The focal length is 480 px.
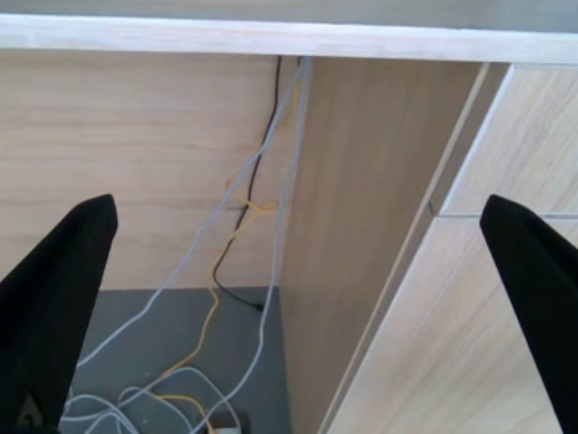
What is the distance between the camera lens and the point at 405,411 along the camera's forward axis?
2.187 ft

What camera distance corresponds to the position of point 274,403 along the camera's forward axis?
3.499ft

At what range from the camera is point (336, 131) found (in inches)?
25.67

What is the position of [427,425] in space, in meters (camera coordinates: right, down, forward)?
(0.205, 0.312, 0.720)

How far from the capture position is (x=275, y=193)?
1.004 metres

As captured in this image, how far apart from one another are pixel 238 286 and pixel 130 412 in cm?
39.0

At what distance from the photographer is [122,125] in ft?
2.836

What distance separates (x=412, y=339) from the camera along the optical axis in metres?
0.516

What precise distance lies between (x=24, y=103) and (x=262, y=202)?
48.0 cm

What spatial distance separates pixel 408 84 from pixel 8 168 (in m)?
0.811

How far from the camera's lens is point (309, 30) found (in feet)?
0.820

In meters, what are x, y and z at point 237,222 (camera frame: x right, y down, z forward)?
(-0.117, 0.014, 1.067)

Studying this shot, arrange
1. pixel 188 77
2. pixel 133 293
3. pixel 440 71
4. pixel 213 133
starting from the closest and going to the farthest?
pixel 440 71, pixel 188 77, pixel 213 133, pixel 133 293

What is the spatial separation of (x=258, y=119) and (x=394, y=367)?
0.507 m

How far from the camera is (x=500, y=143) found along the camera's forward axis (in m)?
0.334

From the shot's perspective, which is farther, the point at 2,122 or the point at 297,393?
the point at 297,393

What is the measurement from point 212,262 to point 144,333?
0.761 ft

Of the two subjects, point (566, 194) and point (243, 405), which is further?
point (243, 405)

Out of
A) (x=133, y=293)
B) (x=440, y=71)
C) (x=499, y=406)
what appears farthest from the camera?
(x=133, y=293)

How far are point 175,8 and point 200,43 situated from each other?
22mm

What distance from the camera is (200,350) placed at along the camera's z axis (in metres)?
1.118

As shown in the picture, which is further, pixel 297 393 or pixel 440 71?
pixel 297 393

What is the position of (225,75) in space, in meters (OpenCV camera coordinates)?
(-0.109, -0.237, 0.813)
